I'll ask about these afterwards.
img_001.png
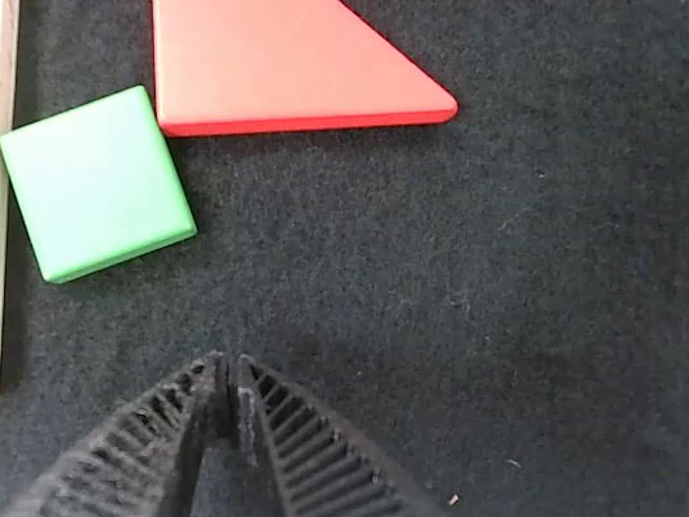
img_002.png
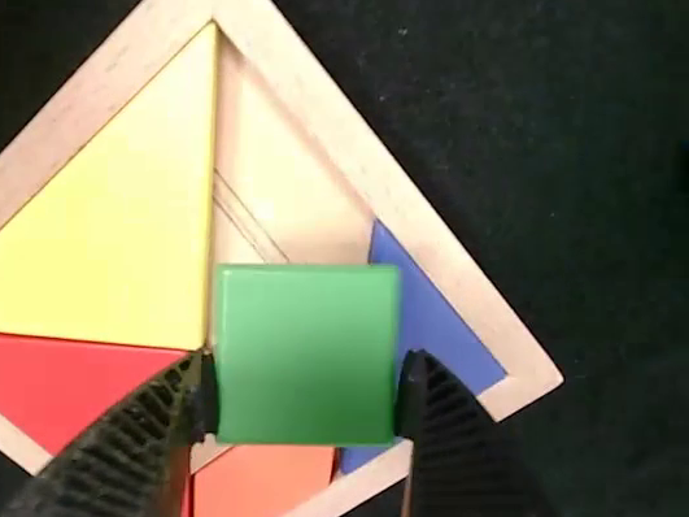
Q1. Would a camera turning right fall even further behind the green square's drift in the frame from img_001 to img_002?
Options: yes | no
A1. no

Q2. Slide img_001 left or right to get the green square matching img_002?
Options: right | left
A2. right

